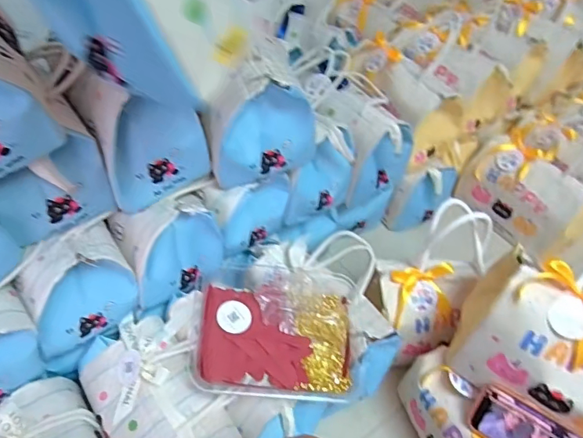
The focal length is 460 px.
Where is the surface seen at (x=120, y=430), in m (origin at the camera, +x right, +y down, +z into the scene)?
(-0.245, 0.302, 0.647)

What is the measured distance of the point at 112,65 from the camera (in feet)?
1.170

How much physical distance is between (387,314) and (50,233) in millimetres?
552

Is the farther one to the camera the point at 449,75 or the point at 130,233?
the point at 449,75

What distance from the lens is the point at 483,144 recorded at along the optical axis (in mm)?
1197

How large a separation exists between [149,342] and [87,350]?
0.106 m

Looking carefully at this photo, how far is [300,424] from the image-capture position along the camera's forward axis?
692mm

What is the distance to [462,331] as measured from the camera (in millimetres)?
743

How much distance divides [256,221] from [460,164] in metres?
0.611

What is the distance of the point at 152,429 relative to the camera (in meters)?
0.634

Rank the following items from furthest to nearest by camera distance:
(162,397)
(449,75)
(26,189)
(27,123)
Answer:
(449,75)
(162,397)
(26,189)
(27,123)

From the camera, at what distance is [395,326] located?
792mm

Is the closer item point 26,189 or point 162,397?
point 26,189

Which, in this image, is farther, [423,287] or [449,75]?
[449,75]

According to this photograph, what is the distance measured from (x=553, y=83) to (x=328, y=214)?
28.80 inches

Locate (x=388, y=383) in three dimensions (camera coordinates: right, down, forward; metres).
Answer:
(0.174, 0.297, 0.852)

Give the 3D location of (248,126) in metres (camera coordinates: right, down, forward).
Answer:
(-0.065, -0.137, 0.687)

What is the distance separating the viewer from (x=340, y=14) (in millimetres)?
1252

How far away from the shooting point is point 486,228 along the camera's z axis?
0.781m

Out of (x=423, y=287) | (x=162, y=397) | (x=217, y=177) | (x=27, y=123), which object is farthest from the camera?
(x=423, y=287)

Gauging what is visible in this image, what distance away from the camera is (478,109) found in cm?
110.7

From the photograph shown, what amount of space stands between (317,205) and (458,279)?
0.905 feet

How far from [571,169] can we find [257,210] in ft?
2.403
